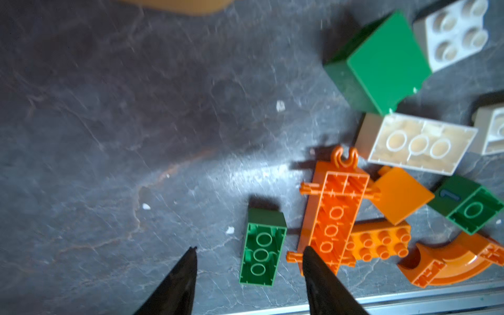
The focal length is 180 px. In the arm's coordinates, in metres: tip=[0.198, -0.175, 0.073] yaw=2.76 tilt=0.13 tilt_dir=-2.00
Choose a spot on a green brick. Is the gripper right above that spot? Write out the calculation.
Green brick: at (266, 229)
Going straight down, the gripper lands at: (249, 191)
Error right in the image ≈ 0.013 m
Error up in the image ≈ -0.023 m
Image right, in the arm's axes = (cos(yaw), sin(yaw)) = (cos(2.76), sin(2.76)) = (-0.928, 0.372)
Image up, in the arm's axes = (-sin(yaw), cos(yaw)) = (-0.372, -0.928)
Move = error right × image right + error up × image up = 0.013 × (-0.928, 0.372) + (-0.023) × (-0.372, -0.928) = (-0.004, 0.026) m
Target = tip + move = (0.198, -0.175) + (-0.004, 0.026) = (0.194, -0.149) m
Length of the move = √((-0.004)² + 0.026²) = 0.026 m
Lined up (within 0.02 m)? 0.026 ≥ 0.02, so no
